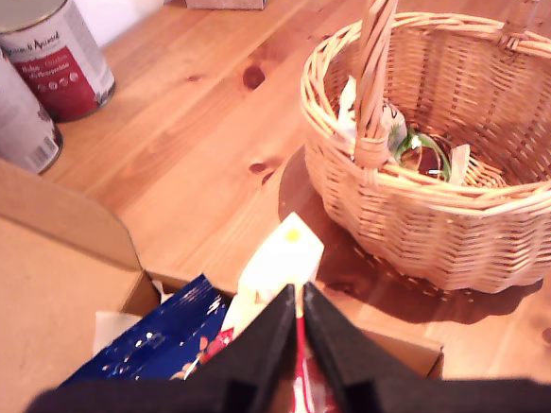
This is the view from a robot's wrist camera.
The distance between the camera and the dark blue bag at x=160, y=335 comes out to 26.5 cm.
Taking depth into account, the dark blue bag at x=160, y=335 and the point at x=161, y=23 are 48.2 cm apart.
Of the point at x=3, y=63 and the point at x=411, y=272, the more distant from the viewpoint is the point at x=3, y=63.
